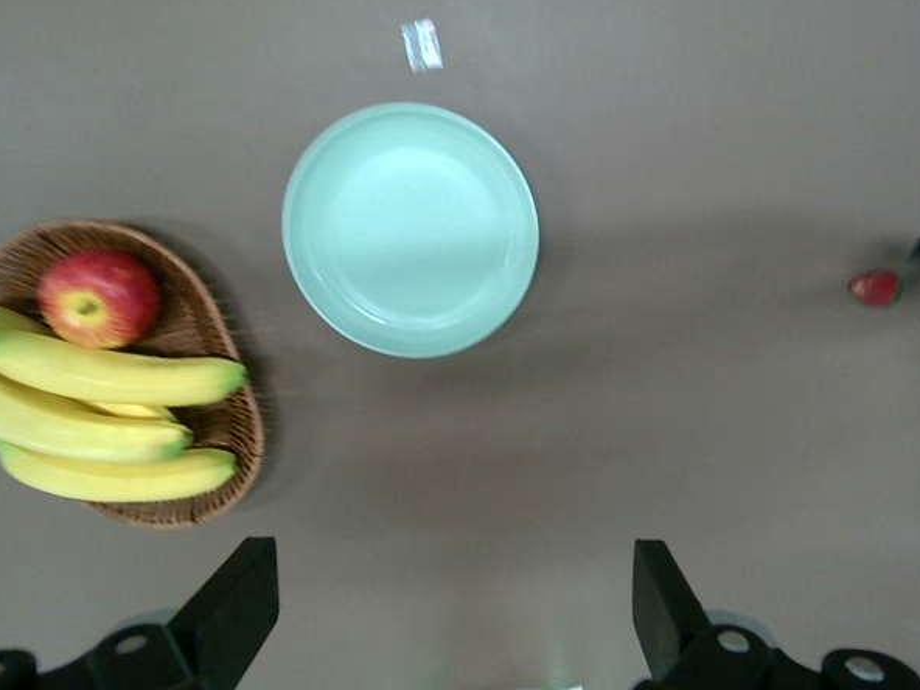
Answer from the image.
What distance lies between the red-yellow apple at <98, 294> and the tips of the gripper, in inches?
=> about 15.9 in
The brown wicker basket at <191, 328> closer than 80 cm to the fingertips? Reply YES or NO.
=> YES
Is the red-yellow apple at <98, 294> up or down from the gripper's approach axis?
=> up
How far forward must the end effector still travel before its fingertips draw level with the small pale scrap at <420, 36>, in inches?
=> about 12.1 in
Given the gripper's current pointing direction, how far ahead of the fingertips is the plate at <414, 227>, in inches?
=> about 13.2 in
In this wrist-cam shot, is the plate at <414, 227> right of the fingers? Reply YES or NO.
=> NO
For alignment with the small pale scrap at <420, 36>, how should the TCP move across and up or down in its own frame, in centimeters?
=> 4.7 cm left, then 25.1 cm up
